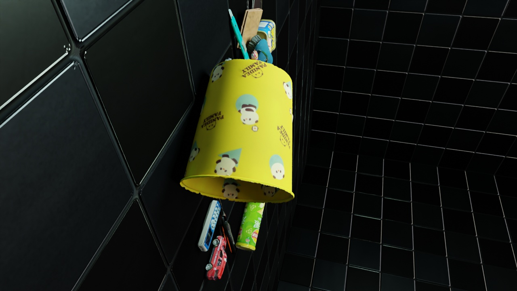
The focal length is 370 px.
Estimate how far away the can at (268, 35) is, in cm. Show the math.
Opposite edges: (270, 19), (270, 51)
Physical size parallel to the image plane ≈ 9.8 cm
Apparent size = 51 − 19 = 32 px
Depth = focal length × physical size / apparent size = 370 × 9.8 / 32 = 113.3 cm
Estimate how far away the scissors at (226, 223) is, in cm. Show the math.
Opposite edges: (219, 200), (232, 253)
Physical size parallel to the image plane ≈ 14.9 cm
Apparent size = √((232 − 219)² + (253 − 200)²) = 55 px
Depth = focal length × physical size / apparent size = 370 × 14.9 / 55 = 100.2 cm
